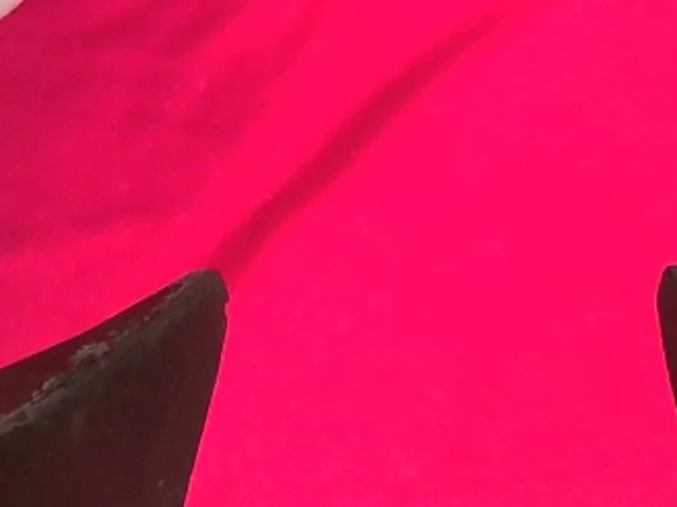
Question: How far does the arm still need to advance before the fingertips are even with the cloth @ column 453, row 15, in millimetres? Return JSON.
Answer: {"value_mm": 134}

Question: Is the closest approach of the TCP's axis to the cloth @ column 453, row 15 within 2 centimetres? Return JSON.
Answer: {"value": false}

